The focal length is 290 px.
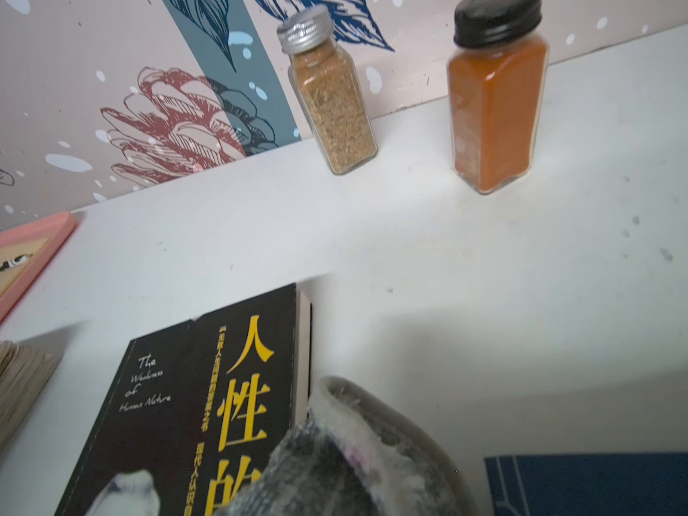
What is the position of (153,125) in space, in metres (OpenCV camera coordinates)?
(-0.257, -0.166, 0.405)

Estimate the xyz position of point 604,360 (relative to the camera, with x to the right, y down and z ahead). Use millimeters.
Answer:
(118, 43, 126)

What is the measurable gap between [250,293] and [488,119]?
0.194 meters

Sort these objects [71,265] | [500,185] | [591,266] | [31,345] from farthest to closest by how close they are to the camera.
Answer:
1. [71,265]
2. [31,345]
3. [500,185]
4. [591,266]

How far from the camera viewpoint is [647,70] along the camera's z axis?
245mm

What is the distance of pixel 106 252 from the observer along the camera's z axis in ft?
1.173

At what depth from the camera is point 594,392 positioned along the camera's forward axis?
4.79 inches

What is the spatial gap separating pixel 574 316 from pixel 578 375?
26 millimetres

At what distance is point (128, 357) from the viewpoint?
0.210 meters

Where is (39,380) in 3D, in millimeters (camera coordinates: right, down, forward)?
(-245, 92, 238)

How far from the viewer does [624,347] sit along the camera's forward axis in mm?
126

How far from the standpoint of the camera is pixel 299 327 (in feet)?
0.573

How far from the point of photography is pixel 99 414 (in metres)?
0.186

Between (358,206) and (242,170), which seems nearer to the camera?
(358,206)

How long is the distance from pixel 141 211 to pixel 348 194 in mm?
311

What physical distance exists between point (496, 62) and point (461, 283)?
0.365 ft

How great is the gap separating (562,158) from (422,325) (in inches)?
5.90

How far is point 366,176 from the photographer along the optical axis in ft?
0.886

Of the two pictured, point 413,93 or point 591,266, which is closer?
point 591,266

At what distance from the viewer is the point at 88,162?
44.7cm

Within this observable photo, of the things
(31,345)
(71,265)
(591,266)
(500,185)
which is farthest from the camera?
(71,265)

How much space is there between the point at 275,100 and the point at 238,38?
66mm

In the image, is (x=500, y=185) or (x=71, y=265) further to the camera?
(x=71, y=265)
